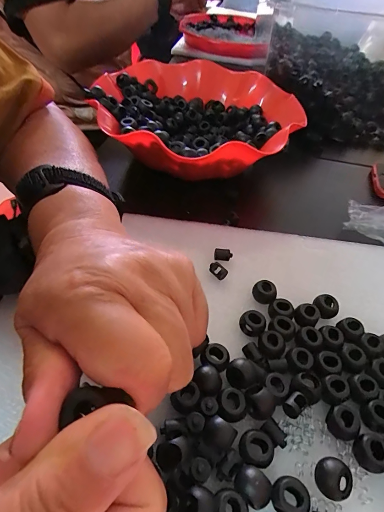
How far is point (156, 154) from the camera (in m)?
0.333
